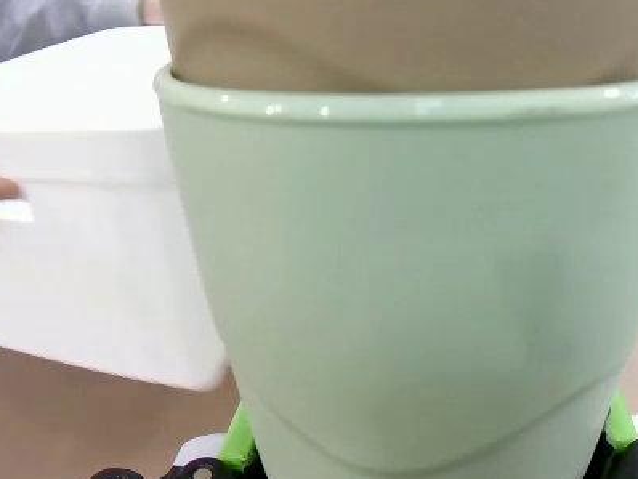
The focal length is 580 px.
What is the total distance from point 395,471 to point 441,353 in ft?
0.08

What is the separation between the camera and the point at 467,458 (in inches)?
2.99

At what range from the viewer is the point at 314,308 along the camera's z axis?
6.7 cm

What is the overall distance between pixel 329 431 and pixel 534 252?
39mm

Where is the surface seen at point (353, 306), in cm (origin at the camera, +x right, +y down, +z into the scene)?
(0.4, 0.8, 6.5)

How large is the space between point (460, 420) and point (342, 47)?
1.91 inches

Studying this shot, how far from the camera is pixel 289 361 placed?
74mm

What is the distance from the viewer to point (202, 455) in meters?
0.11

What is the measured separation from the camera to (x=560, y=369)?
0.07 meters

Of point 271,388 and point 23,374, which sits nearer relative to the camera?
point 271,388

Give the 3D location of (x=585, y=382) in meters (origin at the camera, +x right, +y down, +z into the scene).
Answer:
(0.037, 0.020, 0.074)

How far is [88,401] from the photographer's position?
1.374 ft

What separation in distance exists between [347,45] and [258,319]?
3.6 centimetres

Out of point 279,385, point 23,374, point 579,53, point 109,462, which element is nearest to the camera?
point 579,53

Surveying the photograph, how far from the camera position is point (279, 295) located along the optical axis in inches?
2.69

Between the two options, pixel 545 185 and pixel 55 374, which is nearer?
pixel 545 185

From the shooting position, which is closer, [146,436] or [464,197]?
[464,197]

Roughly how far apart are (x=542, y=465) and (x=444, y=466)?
1.6 cm

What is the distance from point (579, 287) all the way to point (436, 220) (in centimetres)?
2.1

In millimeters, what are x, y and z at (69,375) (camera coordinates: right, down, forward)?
(-206, 113, 443)

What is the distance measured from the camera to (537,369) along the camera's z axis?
6.8cm

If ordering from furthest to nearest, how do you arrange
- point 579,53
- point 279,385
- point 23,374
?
point 23,374
point 279,385
point 579,53

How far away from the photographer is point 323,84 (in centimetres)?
5.7
